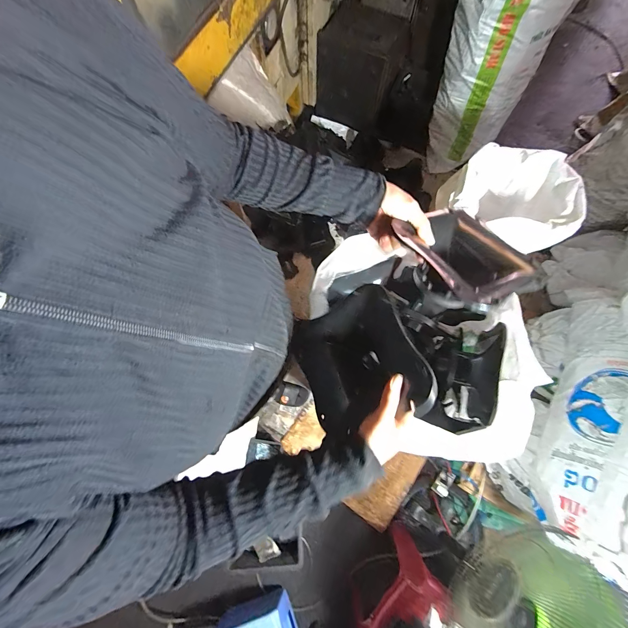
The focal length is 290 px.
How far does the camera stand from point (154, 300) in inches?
7.60

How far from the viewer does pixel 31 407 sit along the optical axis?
148 mm

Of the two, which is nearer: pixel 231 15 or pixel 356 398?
pixel 356 398

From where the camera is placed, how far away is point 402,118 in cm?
154.2

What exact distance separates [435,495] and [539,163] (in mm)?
1269

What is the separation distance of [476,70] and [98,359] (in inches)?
65.50

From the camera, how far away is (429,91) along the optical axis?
1718 mm

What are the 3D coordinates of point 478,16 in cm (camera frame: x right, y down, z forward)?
(60.7, -110.0, 108.2)

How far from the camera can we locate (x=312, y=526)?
4.124 ft

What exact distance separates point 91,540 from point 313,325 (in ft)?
1.087

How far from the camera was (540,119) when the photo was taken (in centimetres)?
182.5

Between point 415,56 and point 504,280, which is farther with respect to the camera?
point 415,56

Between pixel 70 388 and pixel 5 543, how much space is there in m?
0.079

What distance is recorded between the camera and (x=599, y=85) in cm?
183.2

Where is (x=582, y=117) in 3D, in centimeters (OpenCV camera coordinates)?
(160.7, -117.9, 175.5)

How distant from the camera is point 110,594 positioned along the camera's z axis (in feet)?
0.750

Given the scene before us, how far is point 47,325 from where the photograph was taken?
15.1cm

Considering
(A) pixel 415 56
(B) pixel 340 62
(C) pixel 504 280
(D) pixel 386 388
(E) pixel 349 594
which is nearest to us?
(D) pixel 386 388

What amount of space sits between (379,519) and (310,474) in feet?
3.528

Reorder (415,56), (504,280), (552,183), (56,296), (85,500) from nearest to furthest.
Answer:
(56,296)
(85,500)
(504,280)
(552,183)
(415,56)

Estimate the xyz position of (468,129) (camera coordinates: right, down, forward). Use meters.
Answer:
(0.732, -0.874, 1.390)

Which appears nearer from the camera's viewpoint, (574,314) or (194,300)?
(194,300)

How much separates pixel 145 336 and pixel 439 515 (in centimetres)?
141.6
